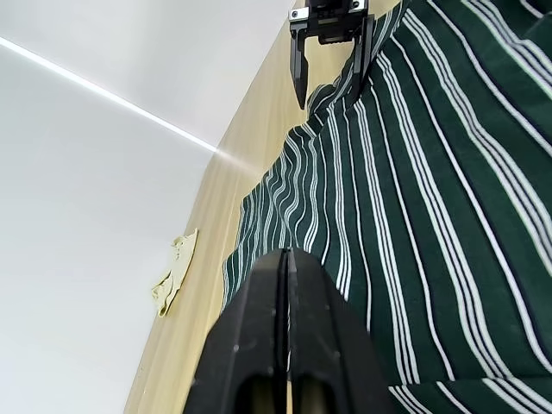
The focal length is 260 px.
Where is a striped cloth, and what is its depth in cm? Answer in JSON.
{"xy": [415, 185], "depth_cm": 17.8}
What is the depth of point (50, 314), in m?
0.577
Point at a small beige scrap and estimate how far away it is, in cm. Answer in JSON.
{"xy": [164, 292], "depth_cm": 69.5}
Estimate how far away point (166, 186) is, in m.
0.870
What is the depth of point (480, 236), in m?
0.134
